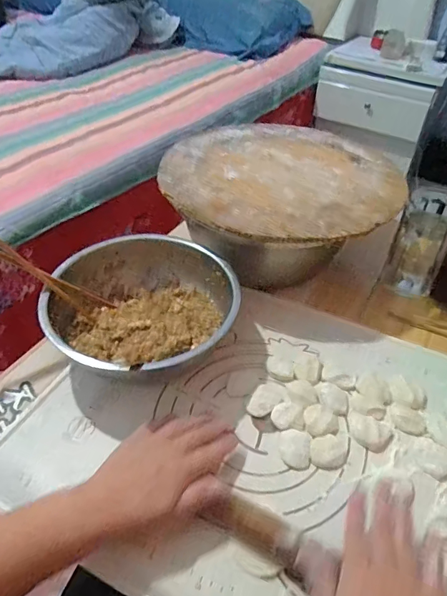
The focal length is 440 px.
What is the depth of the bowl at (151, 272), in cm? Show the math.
Edge pixels: (36, 307), (240, 306)
Real size ≈ 25.9 cm
Size in pixels = √((240 - 36)² + (307 - 306)²) = 204 px
Depth = focal length · real size / size in pixels = 440 · 25.9 / 204 = 55.9 cm
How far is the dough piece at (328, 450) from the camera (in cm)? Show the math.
Edge pixels: (309, 452), (347, 452)
Real size ≈ 4.0 cm
Size in pixels = 347 - 309 = 38 px
Depth = focal length · real size / size in pixels = 440 · 4.0 / 38 = 46.3 cm
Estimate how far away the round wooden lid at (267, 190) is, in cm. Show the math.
Edge pixels: (157, 176), (408, 190)
Real size ≈ 38.1 cm
Size in pixels = √((408 - 157)² + (190 - 176)²) = 251 px
Depth = focal length · real size / size in pixels = 440 · 38.1 / 251 = 66.8 cm
